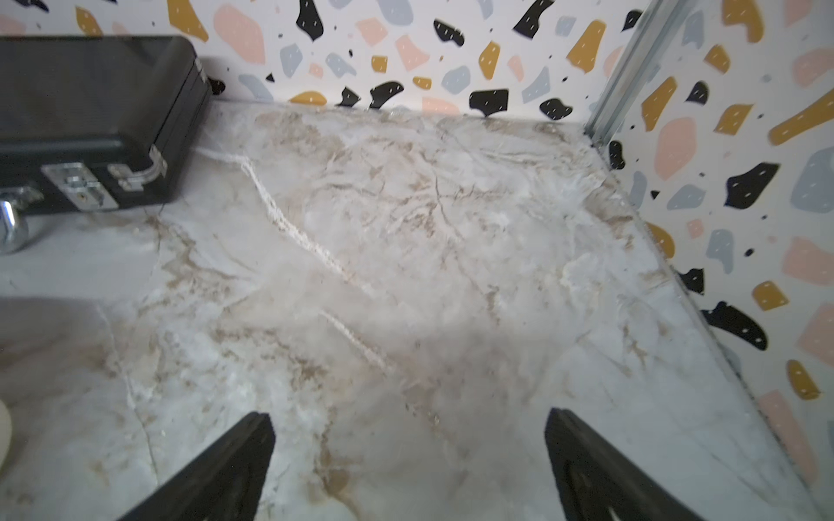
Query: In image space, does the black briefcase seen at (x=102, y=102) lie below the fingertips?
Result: No.
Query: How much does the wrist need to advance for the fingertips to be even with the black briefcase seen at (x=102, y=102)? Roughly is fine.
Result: Approx. 0.21 m.
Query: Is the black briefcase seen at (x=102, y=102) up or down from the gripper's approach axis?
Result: Go up.
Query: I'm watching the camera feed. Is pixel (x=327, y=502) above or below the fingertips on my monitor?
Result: In the image, pixel (x=327, y=502) is below the fingertips.
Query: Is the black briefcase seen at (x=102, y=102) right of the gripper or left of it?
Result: The black briefcase seen at (x=102, y=102)? left.
